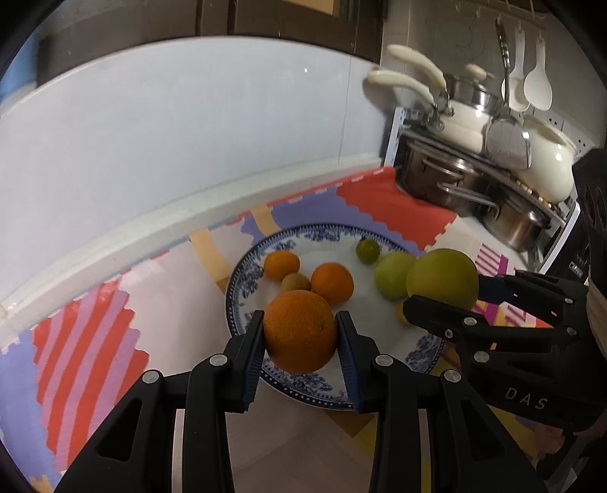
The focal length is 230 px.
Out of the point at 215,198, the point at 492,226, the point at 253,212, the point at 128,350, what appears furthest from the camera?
the point at 492,226

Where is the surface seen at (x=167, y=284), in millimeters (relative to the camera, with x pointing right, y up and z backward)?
(-143, -29, -220)

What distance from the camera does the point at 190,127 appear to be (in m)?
0.199

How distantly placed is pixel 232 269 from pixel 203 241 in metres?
0.054

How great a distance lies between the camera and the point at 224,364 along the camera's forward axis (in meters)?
0.071

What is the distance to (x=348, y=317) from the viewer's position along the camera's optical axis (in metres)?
0.104

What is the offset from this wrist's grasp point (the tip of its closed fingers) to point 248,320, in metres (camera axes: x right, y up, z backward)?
(-0.045, -0.018, -0.061)

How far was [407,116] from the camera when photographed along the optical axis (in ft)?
1.213

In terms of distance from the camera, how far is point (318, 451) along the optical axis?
12.2cm

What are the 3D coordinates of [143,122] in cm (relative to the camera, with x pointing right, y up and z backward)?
(-15.3, 13.2, -16.0)

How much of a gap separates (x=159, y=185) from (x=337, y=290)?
0.217 meters

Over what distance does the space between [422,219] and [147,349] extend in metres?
0.421

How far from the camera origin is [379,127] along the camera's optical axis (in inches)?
15.71

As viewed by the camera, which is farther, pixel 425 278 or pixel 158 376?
pixel 425 278

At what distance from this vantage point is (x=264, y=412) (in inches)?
5.63

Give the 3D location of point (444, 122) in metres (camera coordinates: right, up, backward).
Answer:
(0.260, 0.247, -0.313)

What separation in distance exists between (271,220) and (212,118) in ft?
0.502

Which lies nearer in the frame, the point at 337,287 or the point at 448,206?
the point at 337,287

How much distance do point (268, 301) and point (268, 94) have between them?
23.9cm

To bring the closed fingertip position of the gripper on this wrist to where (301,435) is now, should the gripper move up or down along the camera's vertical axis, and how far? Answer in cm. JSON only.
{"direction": "down", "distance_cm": 9.2}

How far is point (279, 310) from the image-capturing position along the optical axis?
9.7 cm

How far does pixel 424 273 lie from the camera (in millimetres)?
130

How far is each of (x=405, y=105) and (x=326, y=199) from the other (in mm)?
328

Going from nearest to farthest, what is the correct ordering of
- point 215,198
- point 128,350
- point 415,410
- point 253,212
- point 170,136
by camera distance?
point 415,410 < point 128,350 < point 170,136 < point 215,198 < point 253,212

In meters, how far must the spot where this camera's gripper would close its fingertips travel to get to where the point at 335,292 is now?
0.075

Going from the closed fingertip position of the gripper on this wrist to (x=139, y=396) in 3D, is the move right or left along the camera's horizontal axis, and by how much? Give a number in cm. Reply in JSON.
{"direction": "left", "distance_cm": 5.1}
